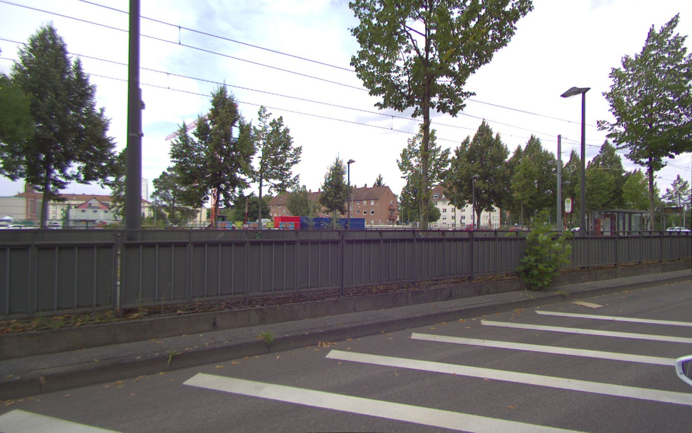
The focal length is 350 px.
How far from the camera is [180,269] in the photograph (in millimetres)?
4193

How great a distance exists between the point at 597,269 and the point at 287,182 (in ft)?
42.8

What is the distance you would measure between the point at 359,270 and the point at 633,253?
9467mm

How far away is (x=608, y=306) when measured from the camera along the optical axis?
6390 millimetres

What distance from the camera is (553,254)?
7347mm

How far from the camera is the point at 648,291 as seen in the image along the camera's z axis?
7.96m

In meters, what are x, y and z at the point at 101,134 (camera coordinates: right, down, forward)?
(-15.36, -5.07, 22.09)

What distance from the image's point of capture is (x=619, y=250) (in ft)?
32.5

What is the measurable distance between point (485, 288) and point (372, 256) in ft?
8.78

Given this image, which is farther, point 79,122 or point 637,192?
point 637,192

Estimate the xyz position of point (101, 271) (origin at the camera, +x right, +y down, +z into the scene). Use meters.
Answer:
(-2.70, 0.55, 3.88)

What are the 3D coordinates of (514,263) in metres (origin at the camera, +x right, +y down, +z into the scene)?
(3.51, 0.89, 7.50)

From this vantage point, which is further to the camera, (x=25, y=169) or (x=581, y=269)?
(x=25, y=169)

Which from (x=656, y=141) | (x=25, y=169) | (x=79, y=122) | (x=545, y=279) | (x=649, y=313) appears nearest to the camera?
(x=649, y=313)

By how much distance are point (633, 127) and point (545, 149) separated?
37764 millimetres

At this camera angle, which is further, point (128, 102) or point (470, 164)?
point (470, 164)

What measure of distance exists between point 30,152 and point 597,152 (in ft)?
228

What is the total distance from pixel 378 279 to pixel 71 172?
2597 centimetres

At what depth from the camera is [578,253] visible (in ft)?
29.0

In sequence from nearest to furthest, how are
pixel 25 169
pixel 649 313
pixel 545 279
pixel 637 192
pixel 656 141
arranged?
pixel 649 313 < pixel 545 279 < pixel 656 141 < pixel 25 169 < pixel 637 192

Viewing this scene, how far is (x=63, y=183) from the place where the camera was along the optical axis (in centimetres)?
2376

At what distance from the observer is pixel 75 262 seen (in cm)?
373

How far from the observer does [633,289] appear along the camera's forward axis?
8.16 m
